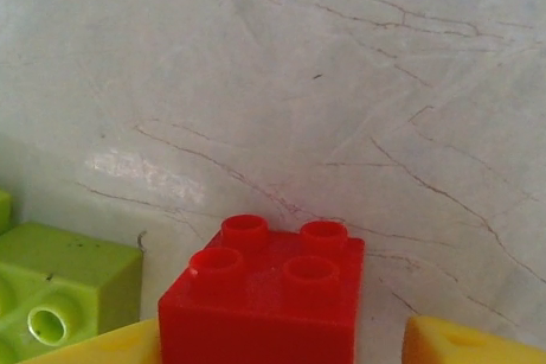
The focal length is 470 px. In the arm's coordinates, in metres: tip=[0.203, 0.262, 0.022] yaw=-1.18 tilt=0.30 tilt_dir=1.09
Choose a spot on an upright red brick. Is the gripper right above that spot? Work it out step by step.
Upright red brick: at (264, 343)
Where the gripper would land: (289, 342)
Error right in the image ≈ 0.000 m
Error up in the image ≈ 0.013 m
Image right, in the arm's axes = (cos(yaw), sin(yaw)) = (cos(-1.18), sin(-1.18)) = (0.381, -0.925)
Image up, in the arm's axes = (-sin(yaw), cos(yaw)) = (0.925, 0.381)
Move = error right × image right + error up × image up = 0.000 × (0.381, -0.925) + 0.013 × (0.925, 0.381) = (0.012, 0.005) m
Goal = tip + move = (0.203, 0.262) + (0.012, 0.005) = (0.215, 0.267) m
Distance to move = √(0.012² + 0.005²) = 0.013 m
Lined up (within 0.02 m)? 0.013 < 0.02, so yes
